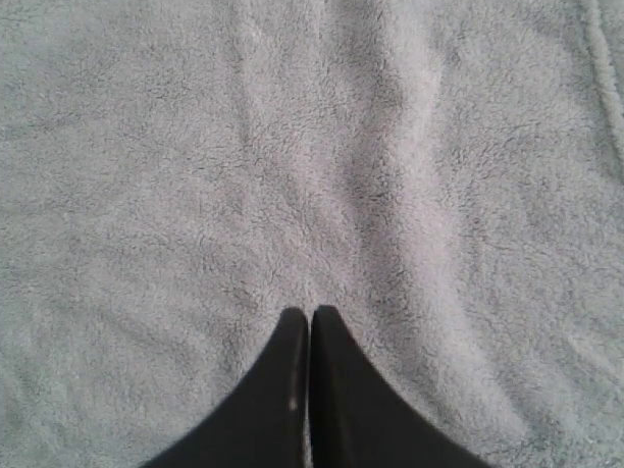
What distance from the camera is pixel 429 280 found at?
208mm

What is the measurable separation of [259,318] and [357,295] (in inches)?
1.78

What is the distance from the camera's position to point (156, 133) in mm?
242

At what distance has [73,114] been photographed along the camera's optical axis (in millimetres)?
252

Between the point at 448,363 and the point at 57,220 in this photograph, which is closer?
the point at 448,363

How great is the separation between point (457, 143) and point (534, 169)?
32 mm

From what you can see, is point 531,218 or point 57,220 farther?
point 57,220

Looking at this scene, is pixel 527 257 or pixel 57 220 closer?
pixel 527 257

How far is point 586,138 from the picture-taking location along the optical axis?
7.91 inches

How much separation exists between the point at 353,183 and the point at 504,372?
9.7 cm

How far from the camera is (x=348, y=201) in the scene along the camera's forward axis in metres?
0.219

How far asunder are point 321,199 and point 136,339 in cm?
10.8

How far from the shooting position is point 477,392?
0.202m

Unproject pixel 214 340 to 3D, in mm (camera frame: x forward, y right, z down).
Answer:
(229, -44, 48)

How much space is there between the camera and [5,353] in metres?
0.250

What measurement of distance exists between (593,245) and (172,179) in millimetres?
183

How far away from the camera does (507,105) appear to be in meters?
0.208

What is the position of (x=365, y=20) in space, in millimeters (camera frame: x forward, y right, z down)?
(223, 24, -96)

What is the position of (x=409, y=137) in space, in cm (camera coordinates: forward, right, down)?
(21.5, 4.2, -4.2)

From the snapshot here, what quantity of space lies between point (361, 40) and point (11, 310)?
0.697 ft

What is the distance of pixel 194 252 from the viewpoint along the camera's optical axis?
0.234 m
